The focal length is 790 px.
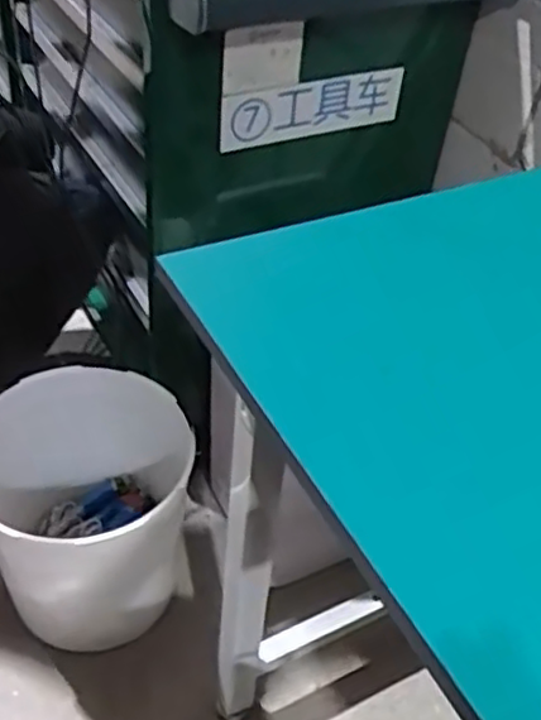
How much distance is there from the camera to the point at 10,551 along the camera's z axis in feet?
3.022

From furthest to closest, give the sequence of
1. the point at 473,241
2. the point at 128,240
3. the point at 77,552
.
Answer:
1. the point at 128,240
2. the point at 77,552
3. the point at 473,241

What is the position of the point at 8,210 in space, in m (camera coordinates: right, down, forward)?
(-0.382, -0.218, 1.144)

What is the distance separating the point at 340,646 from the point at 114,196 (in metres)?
0.746

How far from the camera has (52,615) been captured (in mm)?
1065

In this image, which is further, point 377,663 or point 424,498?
point 377,663

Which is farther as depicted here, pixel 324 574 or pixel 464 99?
pixel 324 574

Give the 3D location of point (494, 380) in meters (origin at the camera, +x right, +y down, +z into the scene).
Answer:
(0.228, 0.021, 0.804)

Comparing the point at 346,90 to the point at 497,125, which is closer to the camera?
the point at 346,90

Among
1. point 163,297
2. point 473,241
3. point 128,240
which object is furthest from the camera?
point 163,297

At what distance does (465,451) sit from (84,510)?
2.113 ft

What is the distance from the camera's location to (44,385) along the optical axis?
106.1 cm

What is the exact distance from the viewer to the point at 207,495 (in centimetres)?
135.4

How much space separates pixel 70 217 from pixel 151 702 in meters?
0.707

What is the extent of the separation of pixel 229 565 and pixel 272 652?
187mm

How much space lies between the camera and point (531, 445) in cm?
82.2

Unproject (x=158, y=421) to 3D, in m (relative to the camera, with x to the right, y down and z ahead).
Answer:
(-0.160, 0.088, 1.124)

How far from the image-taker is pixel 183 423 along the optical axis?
1.132 metres

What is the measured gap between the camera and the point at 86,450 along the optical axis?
115.5cm

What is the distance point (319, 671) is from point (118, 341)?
80.8cm

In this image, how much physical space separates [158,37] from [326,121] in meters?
0.240

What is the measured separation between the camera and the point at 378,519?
86.0 cm

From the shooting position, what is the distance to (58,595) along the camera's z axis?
1.011 m
